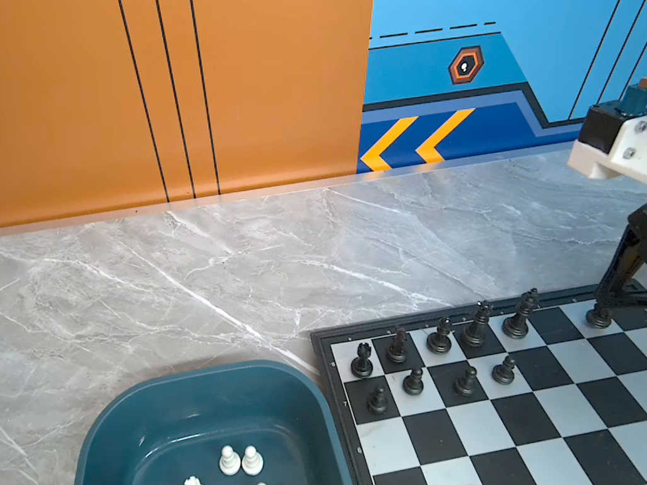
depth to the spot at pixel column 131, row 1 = 17.0 inches
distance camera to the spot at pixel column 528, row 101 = 25.7 inches
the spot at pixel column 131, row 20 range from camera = 17.4 inches
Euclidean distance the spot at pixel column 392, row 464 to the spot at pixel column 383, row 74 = 17.2 inches
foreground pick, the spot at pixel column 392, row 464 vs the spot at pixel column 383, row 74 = the spot at pixel column 392, row 464
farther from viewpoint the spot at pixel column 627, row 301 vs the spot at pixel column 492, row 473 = the spot at pixel column 627, row 301
